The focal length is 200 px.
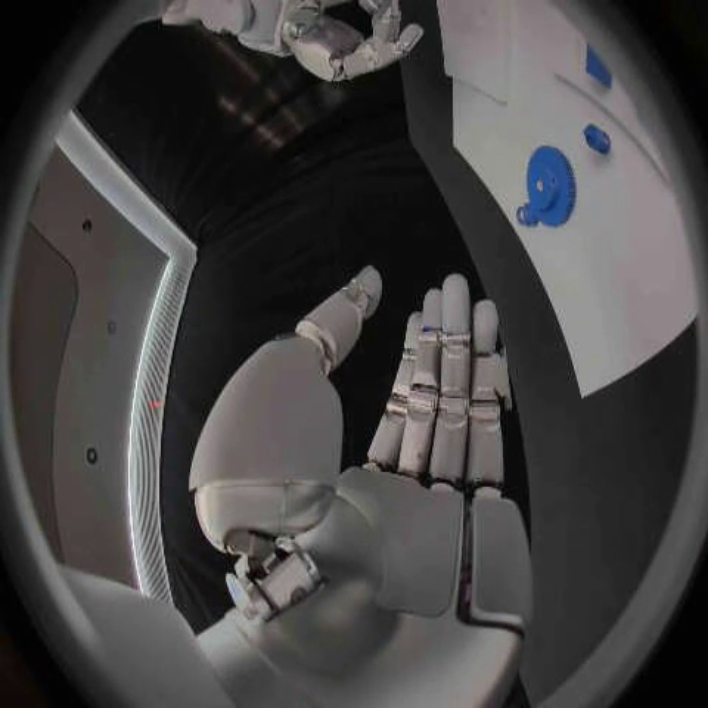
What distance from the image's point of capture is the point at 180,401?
3.795 feet

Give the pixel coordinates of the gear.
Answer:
(549, 183)

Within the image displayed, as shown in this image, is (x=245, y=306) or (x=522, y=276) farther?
(x=245, y=306)

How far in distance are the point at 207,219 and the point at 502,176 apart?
70.82 inches

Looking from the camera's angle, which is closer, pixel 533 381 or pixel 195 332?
pixel 533 381

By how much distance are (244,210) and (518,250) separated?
5.572 ft

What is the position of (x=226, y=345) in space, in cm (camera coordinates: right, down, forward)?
(-79.8, -3.9, 108.3)

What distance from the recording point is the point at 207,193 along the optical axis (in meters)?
1.01

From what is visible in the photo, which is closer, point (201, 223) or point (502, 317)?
point (502, 317)

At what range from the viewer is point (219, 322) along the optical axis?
3.709 feet

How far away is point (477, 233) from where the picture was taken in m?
0.28

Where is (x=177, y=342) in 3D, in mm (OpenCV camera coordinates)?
(-1419, -68, 1222)

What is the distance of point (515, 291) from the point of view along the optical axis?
0.23 m

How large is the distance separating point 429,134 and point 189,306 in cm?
176.2

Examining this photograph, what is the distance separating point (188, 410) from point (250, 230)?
3.676 feet

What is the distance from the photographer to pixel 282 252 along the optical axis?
3.420 ft

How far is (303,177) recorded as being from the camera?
1108mm

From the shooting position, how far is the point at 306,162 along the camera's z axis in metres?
1.11
